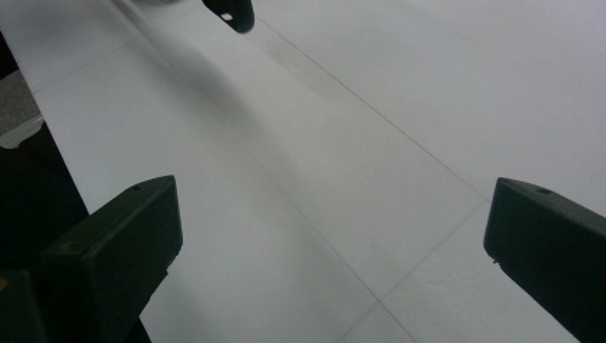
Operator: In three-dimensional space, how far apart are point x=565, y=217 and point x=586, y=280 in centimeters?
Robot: 1.3 cm.
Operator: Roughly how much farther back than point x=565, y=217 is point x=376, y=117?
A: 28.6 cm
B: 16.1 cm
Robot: B
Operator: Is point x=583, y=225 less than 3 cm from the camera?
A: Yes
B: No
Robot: B
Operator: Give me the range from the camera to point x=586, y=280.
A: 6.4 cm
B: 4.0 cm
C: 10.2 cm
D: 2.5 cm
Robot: A
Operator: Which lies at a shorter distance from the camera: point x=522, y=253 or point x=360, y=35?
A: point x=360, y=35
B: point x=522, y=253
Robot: B
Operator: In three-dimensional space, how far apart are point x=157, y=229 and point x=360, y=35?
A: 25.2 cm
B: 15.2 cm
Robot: A
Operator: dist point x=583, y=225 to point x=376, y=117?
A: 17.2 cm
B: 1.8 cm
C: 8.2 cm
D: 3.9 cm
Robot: A
